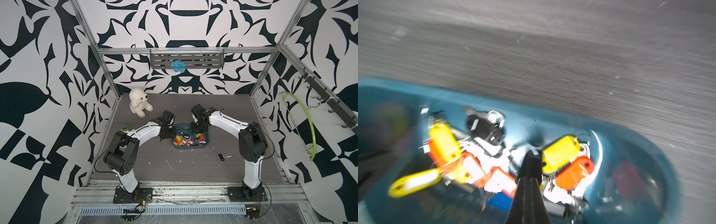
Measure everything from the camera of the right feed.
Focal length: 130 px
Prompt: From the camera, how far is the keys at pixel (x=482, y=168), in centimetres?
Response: 15.7 cm or so.

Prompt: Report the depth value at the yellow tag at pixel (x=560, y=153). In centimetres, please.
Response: Somewhere near 13.4 cm.

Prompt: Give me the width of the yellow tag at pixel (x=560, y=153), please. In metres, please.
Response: Approximately 0.025 m.

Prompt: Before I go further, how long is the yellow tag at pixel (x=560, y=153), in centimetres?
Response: 4.1 cm, roughly.

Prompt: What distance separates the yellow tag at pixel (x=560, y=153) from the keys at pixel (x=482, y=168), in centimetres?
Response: 9.8 cm or so.

